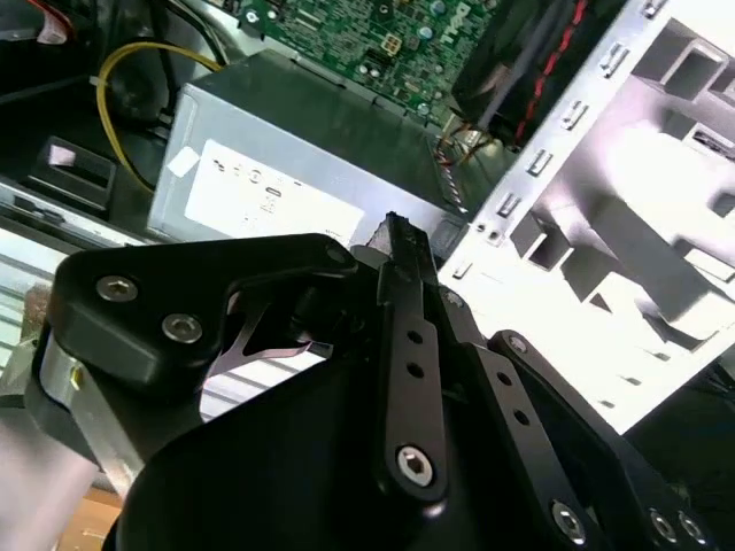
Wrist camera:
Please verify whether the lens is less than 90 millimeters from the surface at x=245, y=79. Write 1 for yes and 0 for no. 0
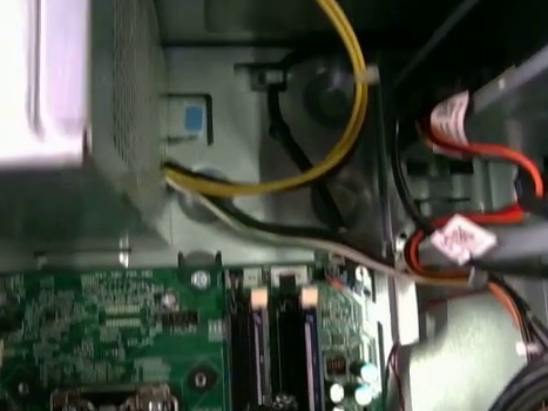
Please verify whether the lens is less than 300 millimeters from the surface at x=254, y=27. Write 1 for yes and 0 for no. 1
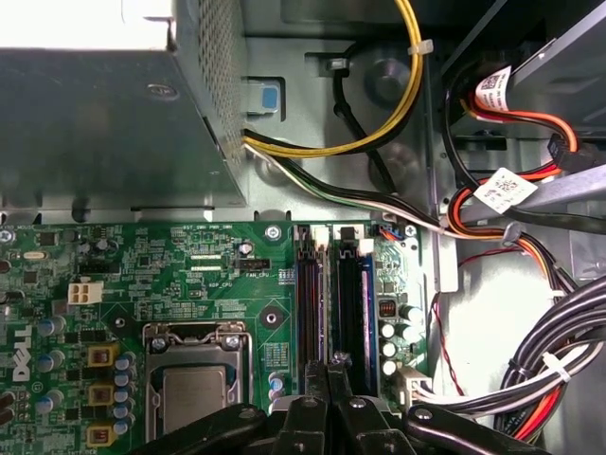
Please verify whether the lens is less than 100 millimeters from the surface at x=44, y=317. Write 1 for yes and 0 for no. 0
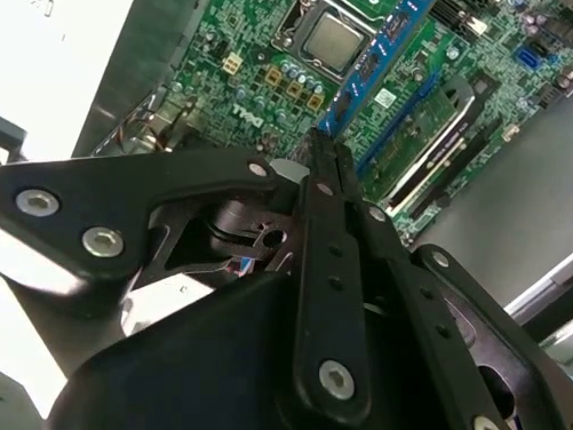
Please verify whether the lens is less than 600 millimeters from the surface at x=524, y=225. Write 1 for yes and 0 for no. 1
